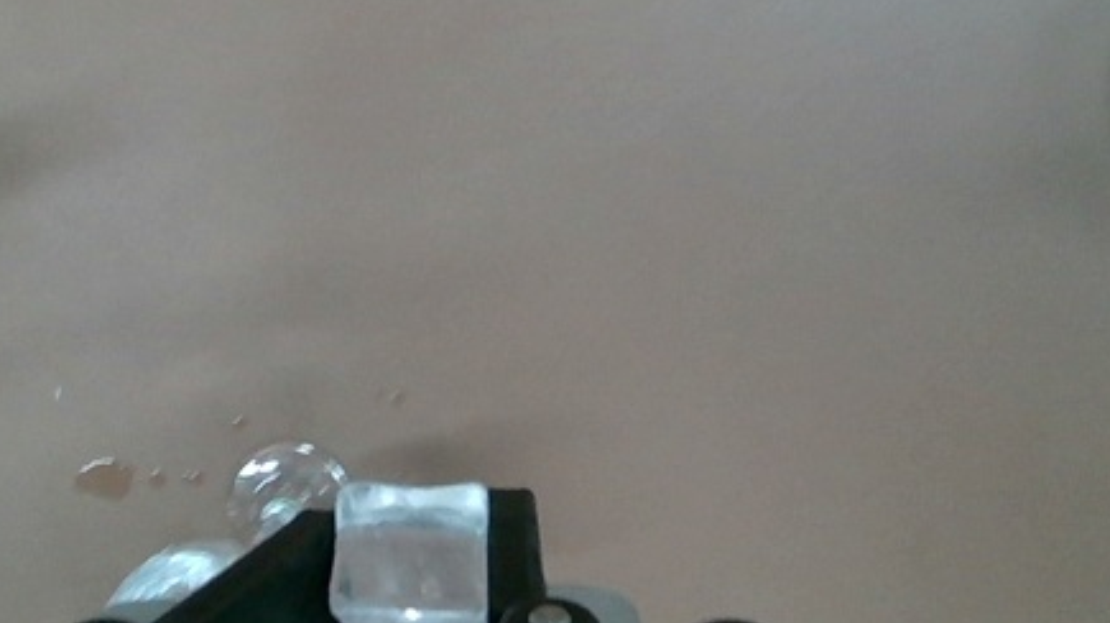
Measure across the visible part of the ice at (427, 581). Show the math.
Real size ≈ 2.1 cm
Endpoints: (333, 580), (486, 582)
Size in pixels = √((486 - 333)² + (582 - 580)²) = 153 px
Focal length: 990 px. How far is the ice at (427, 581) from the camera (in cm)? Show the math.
Depth = focal length × real size / size in pixels = 990 × 2.1 / 153 = 13.6 cm
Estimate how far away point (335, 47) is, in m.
0.527
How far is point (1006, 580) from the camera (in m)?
0.516
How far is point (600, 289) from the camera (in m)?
0.524
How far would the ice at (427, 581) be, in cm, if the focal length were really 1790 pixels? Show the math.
Depth = focal length × real size / size in pixels = 1790 × 2.1 / 153 = 24.6 cm
